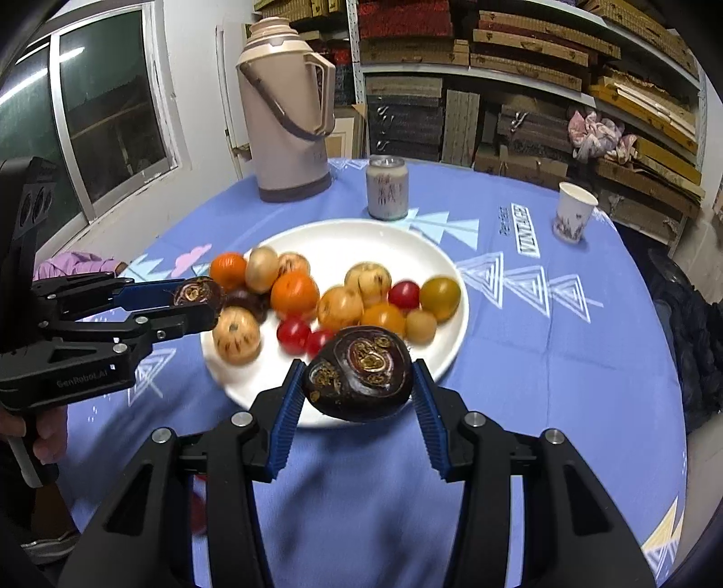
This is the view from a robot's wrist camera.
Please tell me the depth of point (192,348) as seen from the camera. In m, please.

0.259 metres

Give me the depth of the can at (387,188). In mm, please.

380 millimetres

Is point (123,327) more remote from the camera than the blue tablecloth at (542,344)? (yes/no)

No

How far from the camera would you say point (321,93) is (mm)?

417 millimetres

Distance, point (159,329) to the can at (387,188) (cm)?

34.8 centimetres

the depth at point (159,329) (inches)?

4.6 inches

